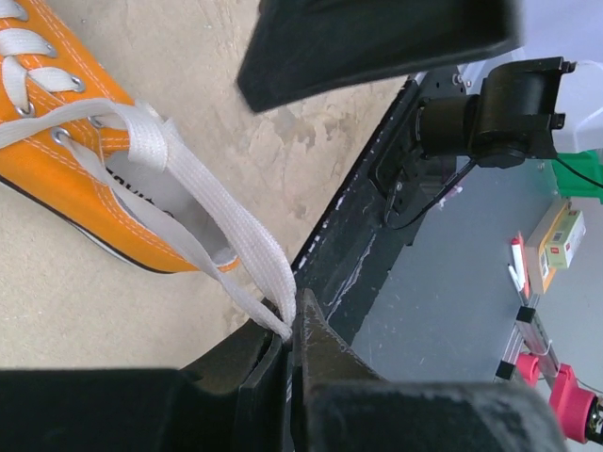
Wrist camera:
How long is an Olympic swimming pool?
50 metres
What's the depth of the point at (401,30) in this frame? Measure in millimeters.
About 107 mm.
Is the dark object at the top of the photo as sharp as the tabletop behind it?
No, the dark object at the top looks blurrier than the tabletop.
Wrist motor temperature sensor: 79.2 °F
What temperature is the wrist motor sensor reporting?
The wrist motor sensor reports 79.2 °F.
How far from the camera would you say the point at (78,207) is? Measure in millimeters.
About 197 mm.
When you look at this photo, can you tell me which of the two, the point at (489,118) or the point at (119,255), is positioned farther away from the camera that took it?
The point at (489,118).
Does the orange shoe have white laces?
Yes, it does.
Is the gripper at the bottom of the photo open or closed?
The gripper is closed, with its tips pinched together.
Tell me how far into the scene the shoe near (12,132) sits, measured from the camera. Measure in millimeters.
About 173 mm.
